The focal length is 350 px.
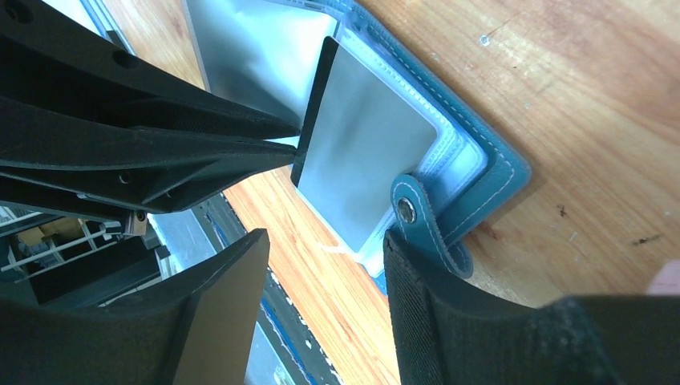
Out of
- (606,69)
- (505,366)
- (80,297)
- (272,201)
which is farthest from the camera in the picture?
(80,297)

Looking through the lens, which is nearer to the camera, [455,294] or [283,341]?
[455,294]

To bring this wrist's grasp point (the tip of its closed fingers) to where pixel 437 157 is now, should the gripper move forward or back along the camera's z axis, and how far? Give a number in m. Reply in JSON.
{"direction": "back", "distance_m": 0.039}

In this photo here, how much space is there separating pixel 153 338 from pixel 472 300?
0.203ft

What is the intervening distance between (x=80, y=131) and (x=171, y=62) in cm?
21.0

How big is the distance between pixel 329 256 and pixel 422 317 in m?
0.134

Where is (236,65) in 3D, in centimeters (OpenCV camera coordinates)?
(-5.0, -6.2, 17.0)

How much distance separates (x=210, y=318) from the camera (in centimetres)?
8.4

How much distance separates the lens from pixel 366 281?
18.8cm

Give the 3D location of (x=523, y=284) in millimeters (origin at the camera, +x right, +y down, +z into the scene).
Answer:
(62, 31, 113)

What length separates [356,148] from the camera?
137mm

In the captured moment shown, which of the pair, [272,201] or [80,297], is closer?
[272,201]

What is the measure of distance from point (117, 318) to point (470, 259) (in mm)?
111

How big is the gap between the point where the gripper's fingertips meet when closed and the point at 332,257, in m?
0.062

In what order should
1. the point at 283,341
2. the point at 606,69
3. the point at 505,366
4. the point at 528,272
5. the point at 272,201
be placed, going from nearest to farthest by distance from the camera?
1. the point at 505,366
2. the point at 606,69
3. the point at 528,272
4. the point at 272,201
5. the point at 283,341

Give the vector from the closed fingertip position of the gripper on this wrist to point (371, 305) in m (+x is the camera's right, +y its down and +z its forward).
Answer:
(0.025, 0.045, 0.044)

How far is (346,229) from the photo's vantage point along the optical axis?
0.166 m

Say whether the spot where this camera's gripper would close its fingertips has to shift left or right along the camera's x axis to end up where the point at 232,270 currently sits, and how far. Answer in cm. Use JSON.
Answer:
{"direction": "left", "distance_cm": 2.4}

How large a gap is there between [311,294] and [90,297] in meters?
4.431

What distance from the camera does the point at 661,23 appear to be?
6.8cm

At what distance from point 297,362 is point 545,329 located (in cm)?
33.7

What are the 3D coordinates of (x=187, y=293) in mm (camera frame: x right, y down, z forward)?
(-34, 23, 78)

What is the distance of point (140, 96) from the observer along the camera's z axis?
14.2 cm

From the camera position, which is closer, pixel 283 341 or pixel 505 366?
pixel 505 366

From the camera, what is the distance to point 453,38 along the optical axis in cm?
10.1

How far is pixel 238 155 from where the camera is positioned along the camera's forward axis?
15.7 cm

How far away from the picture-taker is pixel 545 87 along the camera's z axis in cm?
8.8
